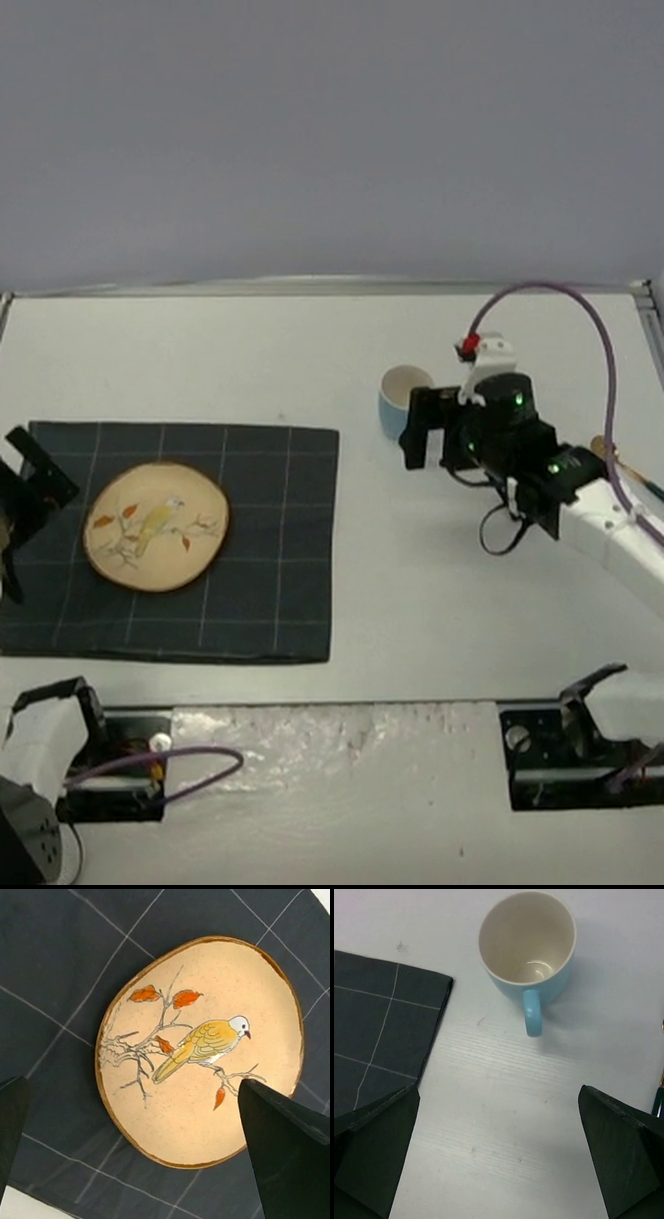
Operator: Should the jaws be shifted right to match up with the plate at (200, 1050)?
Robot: Yes
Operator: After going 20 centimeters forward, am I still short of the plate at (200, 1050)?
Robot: No
